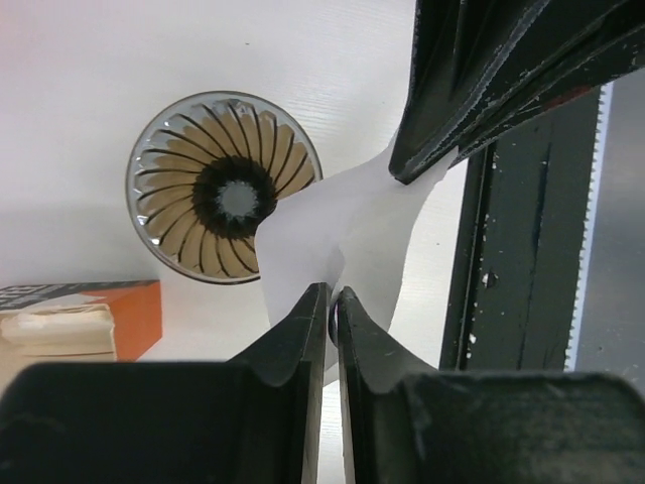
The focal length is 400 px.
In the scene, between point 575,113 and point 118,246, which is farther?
point 575,113

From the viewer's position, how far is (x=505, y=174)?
1.367 ft

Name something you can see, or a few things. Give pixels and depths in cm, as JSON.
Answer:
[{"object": "dripper", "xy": [173, 207], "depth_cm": 24.8}, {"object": "coffee filter", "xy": [343, 227], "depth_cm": 14.8}]

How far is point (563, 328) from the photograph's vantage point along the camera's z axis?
426 millimetres

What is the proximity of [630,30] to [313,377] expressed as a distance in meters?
0.109

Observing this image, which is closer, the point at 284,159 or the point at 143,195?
the point at 143,195

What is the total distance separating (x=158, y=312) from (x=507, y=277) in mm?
353

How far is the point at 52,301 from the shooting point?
28.6 cm

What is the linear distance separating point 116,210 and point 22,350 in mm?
141

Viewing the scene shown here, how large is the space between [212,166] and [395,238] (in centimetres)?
17.2

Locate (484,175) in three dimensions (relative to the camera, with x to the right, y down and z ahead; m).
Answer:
(0.166, -0.071, 0.417)

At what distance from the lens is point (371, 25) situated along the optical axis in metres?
0.396

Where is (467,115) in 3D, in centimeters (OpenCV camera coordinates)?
(4.1, -3.8, 11.7)

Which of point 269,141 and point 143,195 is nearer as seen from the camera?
point 143,195

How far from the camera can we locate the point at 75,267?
358 millimetres

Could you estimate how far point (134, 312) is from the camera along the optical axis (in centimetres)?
29.3

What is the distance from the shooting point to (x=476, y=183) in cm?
41.6

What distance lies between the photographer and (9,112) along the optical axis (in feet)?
1.141
